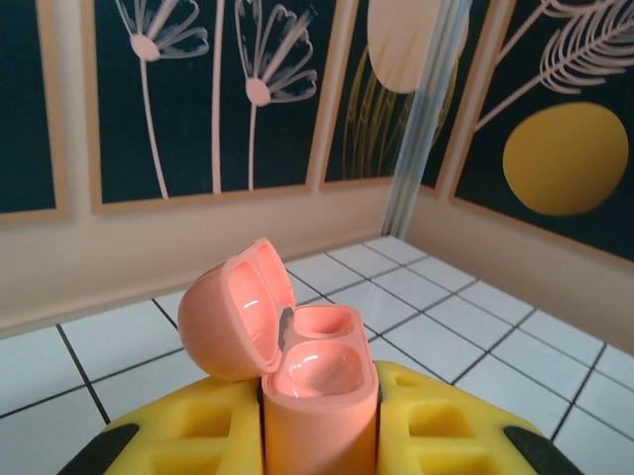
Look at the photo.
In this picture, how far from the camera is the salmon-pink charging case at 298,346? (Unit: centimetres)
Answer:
8.1 centimetres
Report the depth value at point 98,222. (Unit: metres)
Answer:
0.433 metres
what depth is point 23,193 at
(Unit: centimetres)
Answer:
37.3 centimetres
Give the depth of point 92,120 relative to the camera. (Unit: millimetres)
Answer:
388 millimetres
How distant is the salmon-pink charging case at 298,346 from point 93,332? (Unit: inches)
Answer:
15.8 inches
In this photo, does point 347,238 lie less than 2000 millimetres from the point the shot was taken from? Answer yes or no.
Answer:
yes
